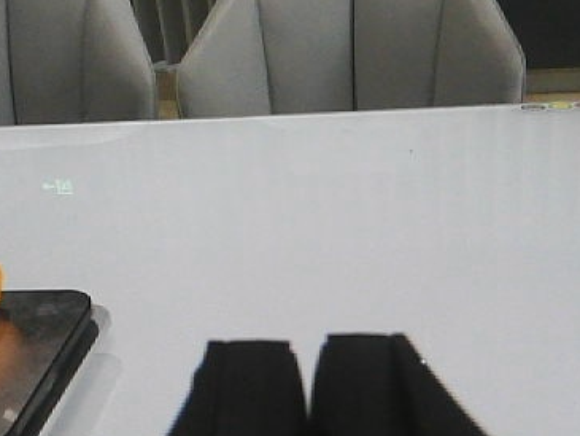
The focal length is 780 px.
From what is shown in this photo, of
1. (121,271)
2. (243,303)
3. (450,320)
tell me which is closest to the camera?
(450,320)

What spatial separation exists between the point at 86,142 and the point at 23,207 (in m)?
0.173

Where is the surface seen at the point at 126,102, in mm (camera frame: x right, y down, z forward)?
(-232, -163, 1102)

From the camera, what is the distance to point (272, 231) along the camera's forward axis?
62.0 centimetres

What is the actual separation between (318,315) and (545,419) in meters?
0.155

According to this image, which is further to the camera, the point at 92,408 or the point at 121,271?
the point at 121,271

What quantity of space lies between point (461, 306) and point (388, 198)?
0.593 ft

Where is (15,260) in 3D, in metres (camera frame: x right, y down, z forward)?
(-0.213, 0.032, 0.612)

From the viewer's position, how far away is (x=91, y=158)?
815mm

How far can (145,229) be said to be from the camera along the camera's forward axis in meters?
0.641

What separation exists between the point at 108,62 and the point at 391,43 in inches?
16.08

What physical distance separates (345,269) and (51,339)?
0.697ft

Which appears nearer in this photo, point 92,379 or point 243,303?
point 92,379

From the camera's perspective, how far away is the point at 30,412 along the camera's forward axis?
379 millimetres

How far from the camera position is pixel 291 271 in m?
0.558

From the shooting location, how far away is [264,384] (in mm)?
105

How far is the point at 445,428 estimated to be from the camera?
92mm

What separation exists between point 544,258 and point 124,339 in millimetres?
290

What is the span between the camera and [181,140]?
33.09 inches

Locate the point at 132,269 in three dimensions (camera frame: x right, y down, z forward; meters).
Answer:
(-0.116, 0.038, 0.579)

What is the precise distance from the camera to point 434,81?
109.3 centimetres

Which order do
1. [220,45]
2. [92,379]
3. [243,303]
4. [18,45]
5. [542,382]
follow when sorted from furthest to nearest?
[18,45] → [220,45] → [243,303] → [92,379] → [542,382]

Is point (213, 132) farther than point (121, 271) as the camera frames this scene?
Yes
